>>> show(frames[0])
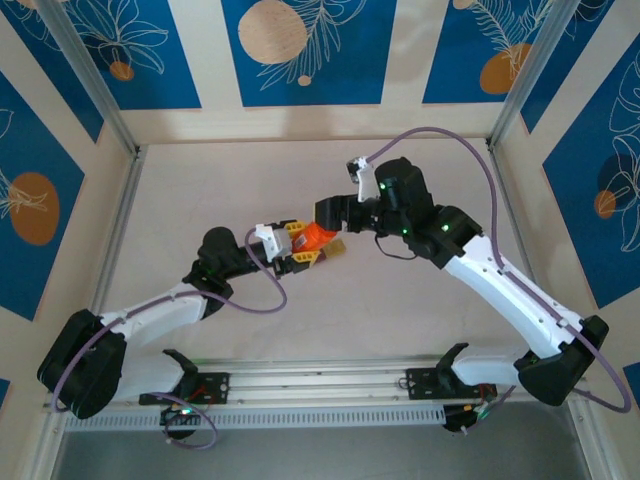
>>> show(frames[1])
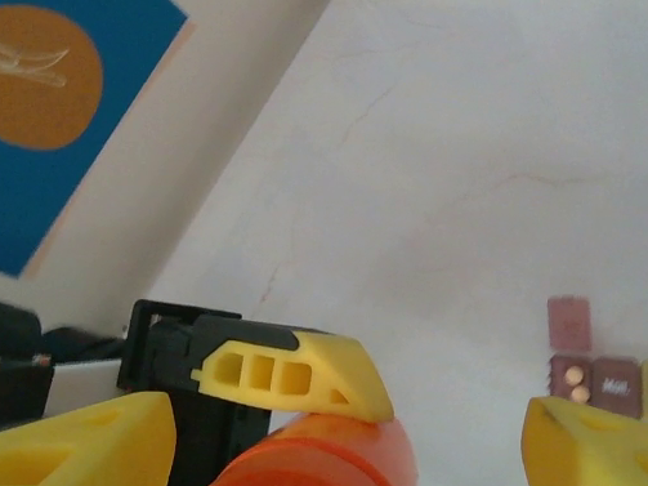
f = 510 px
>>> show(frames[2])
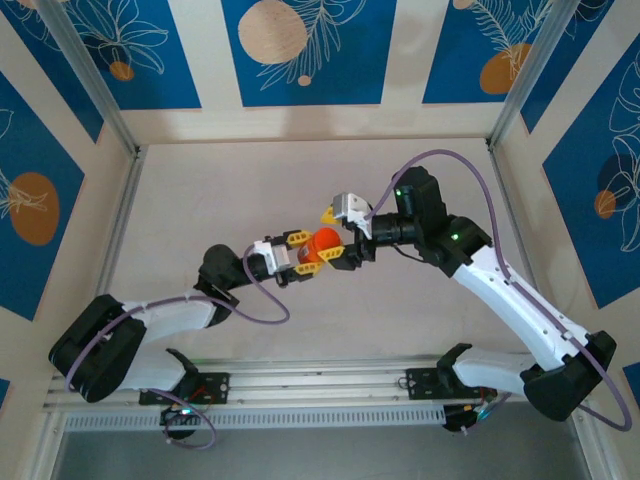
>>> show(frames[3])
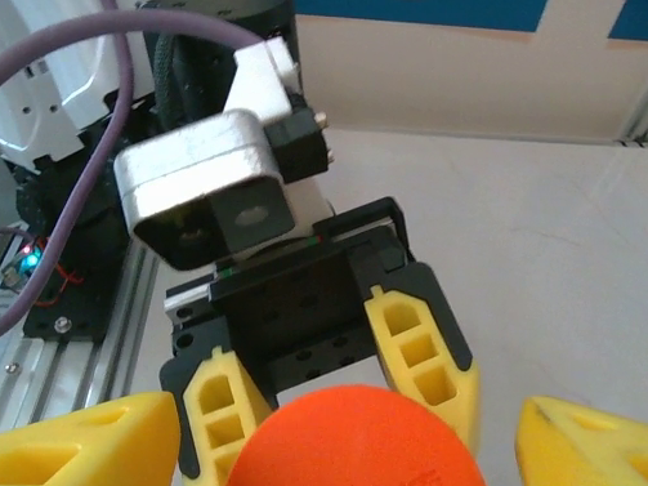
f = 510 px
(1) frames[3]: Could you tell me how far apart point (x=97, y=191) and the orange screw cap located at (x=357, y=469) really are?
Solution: Roughly 40.5 centimeters in a straight line.
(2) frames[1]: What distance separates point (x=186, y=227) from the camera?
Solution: Depth: 74.9 centimeters.
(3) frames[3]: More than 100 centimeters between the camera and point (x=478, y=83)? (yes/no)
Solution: no
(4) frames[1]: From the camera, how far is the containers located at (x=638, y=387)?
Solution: Roughly 31.5 centimeters.
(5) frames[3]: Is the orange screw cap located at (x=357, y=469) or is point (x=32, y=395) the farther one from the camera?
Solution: Point (x=32, y=395) lies farther out.
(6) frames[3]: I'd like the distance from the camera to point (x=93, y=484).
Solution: That's 6.6 centimeters.
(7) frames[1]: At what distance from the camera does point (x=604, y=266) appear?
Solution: About 38.0 centimeters.
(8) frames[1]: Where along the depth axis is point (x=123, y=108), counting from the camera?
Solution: Depth: 67.5 centimeters.
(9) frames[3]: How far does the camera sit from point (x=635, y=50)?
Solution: About 71.6 centimeters from the camera.
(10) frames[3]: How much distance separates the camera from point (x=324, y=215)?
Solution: I'd estimate 19.3 centimeters.
